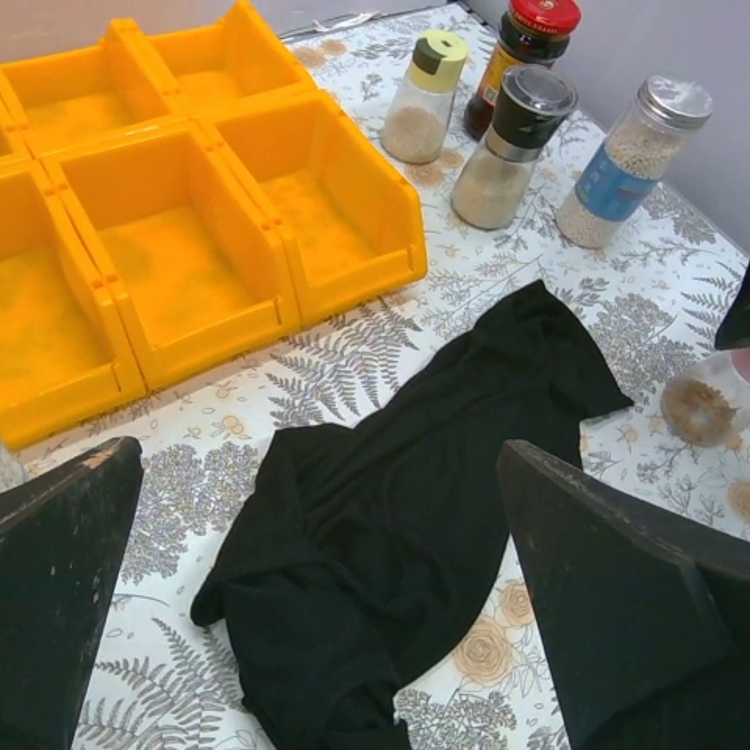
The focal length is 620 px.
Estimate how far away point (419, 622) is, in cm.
36.5
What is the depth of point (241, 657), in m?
0.331
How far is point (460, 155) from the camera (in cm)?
62.7
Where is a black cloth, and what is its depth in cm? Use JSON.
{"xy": [357, 569], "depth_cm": 37.0}
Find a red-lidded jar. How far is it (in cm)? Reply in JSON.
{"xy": [536, 27], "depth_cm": 53.3}
